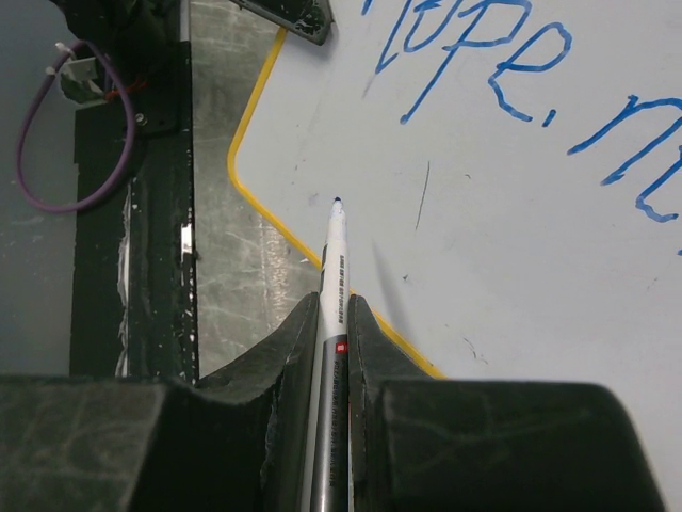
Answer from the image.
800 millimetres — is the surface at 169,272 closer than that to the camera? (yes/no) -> yes
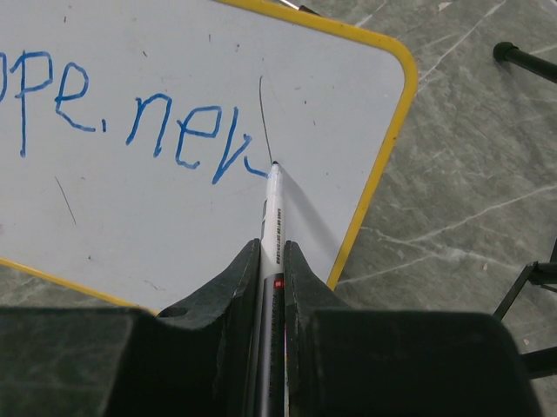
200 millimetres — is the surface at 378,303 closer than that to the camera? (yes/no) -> no
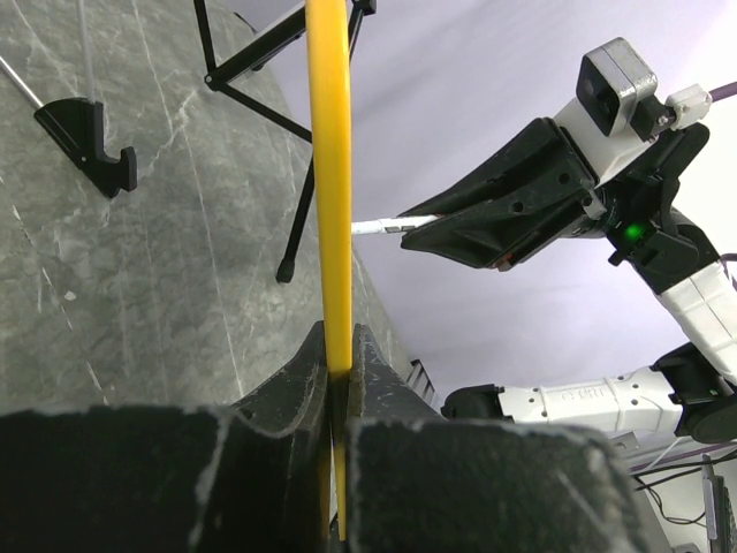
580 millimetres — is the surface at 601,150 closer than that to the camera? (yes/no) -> yes
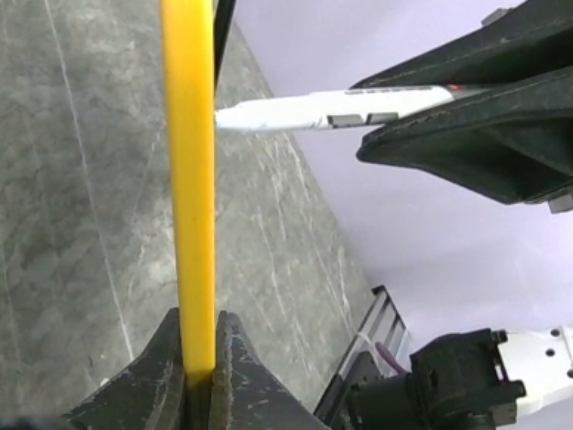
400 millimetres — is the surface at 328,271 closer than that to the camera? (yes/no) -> no
